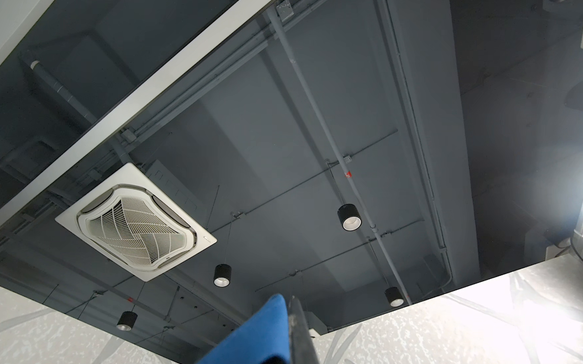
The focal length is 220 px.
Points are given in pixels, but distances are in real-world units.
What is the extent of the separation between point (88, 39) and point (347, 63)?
7.514 feet

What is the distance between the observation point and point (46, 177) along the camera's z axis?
1453 millimetres

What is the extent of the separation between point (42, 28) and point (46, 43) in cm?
21.5

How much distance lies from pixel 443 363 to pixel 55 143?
117.47 inches

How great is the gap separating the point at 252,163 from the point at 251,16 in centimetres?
162.2

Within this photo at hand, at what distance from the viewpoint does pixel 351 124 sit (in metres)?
2.398

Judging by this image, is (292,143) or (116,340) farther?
(292,143)

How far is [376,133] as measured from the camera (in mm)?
2489

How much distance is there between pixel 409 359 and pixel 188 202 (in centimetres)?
191.4

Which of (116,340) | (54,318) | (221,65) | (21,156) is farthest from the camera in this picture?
(21,156)

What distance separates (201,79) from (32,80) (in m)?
1.580

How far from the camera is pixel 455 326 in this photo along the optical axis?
51.7 centimetres

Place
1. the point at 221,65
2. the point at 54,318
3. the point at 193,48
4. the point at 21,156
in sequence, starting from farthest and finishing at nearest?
the point at 21,156, the point at 221,65, the point at 193,48, the point at 54,318

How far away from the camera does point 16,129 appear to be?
183.0 centimetres

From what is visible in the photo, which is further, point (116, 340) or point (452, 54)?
point (452, 54)

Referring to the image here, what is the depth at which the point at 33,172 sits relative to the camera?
1887mm

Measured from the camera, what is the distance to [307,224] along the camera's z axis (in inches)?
125.25

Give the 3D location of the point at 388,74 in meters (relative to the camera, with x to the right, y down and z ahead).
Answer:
(0.866, -0.897, 2.056)

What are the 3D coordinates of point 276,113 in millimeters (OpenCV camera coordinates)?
(-162, -657, 2309)

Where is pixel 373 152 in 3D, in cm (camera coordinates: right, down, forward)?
(94.5, -31.3, 263.2)

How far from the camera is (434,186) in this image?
93.60 inches

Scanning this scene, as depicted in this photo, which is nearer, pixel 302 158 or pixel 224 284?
pixel 224 284

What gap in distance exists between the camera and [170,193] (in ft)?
5.973
